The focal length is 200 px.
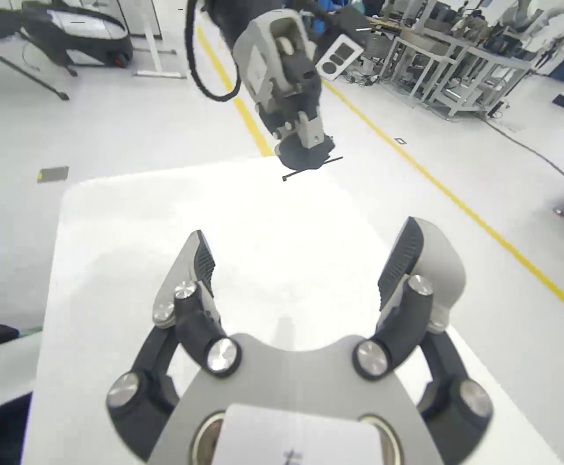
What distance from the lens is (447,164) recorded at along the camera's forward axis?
7.407 ft

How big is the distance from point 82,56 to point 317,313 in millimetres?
3172

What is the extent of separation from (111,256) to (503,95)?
195.87 inches

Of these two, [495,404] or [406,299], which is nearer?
[406,299]

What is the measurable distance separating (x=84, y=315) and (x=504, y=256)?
2350 mm

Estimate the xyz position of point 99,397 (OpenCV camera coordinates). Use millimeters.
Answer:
(-245, 221, 239)

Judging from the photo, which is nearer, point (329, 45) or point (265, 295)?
point (329, 45)

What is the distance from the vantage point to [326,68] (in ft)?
0.766

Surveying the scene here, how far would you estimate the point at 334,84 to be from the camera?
3.074 m

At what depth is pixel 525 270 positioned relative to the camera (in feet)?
5.038

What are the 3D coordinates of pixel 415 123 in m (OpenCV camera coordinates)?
(1.645, -1.321, 2.758)

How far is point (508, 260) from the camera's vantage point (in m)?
1.563

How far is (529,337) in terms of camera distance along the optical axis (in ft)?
3.978

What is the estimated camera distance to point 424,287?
0.244 ft

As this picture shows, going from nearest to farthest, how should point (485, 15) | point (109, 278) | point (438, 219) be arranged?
1. point (109, 278)
2. point (438, 219)
3. point (485, 15)

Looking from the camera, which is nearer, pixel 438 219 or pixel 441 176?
pixel 438 219

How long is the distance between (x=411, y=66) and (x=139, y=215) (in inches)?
176.37

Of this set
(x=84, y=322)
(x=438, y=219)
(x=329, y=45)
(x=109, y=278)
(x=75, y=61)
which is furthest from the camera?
(x=75, y=61)

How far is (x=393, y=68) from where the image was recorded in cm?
343.8

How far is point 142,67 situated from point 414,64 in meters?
3.944

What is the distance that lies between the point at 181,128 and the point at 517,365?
2812 millimetres

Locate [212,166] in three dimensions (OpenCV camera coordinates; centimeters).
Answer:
(-23.3, -13.7, 52.4)

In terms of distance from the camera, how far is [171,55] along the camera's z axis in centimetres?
241.3
